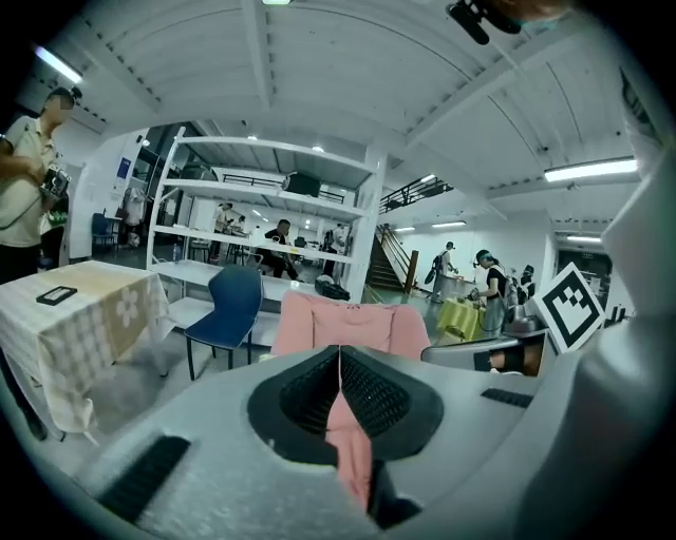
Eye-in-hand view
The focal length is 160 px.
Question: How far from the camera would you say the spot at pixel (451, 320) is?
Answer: From the viewpoint of this photo, the spot at pixel (451, 320) is 179 centimeters away.

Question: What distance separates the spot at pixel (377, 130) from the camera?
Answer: Measured from the camera, the spot at pixel (377, 130) is 175 centimeters away.

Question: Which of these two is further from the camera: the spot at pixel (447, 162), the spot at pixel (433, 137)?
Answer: Of the spot at pixel (447, 162) and the spot at pixel (433, 137), the camera is farther from the spot at pixel (447, 162).

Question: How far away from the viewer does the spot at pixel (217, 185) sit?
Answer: The spot at pixel (217, 185) sits 100 centimeters from the camera.

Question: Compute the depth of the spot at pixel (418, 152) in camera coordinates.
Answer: Looking through the camera, the spot at pixel (418, 152) is about 195 centimeters away.

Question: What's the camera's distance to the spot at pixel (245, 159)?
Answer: The spot at pixel (245, 159) has a depth from the camera of 132 centimeters.

